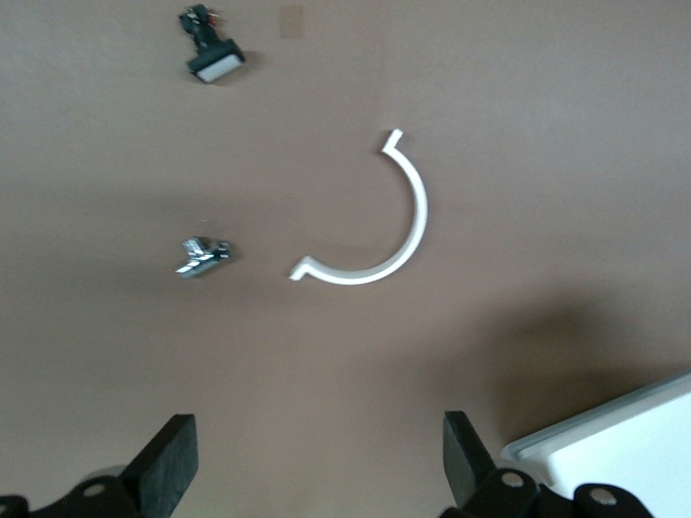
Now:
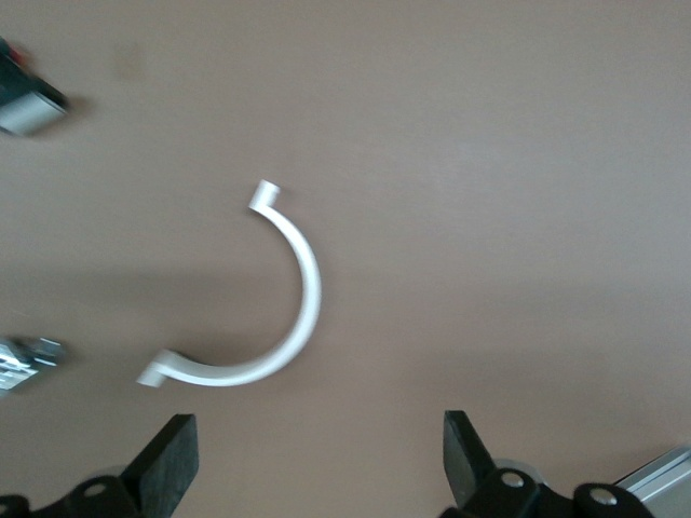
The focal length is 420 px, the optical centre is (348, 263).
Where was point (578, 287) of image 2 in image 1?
[636, 230]
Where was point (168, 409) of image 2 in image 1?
[303, 298]
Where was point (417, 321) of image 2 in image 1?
[498, 247]
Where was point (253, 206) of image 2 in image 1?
[379, 147]
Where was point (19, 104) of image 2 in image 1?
[219, 60]
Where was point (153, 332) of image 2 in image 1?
[296, 241]
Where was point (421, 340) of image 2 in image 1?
[499, 263]
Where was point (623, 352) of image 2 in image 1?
[666, 287]
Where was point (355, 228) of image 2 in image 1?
[458, 169]
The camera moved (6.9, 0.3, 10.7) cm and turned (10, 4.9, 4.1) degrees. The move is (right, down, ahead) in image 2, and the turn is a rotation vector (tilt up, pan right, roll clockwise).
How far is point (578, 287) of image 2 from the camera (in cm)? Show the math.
In image 1: (636, 230)
Lens distortion: small
Corrected for the turn = (636, 230) rotated by (-10, -4.9, -4.1) degrees = (585, 285)
Disparity in x = 585 - 578 = 7 px, too small to triangulate
Depth ≈ 40.6 cm
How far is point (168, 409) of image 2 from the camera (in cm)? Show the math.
In image 1: (303, 298)
Lens distortion: small
Corrected for the turn = (303, 298) rotated by (-10, -4.9, -4.1) degrees = (270, 379)
Disparity in x = 270 - 168 = 102 px
Pixels from centre = 270 - 348 = -78 px
Depth = (focal length · move right - pixels from centre · move ahead) / disparity = (420 · 6.9 - (-78) · 10.7) / 102 = (2898 - (-834.6)) / 102 = 3732.6 / 102 = 36.6 cm
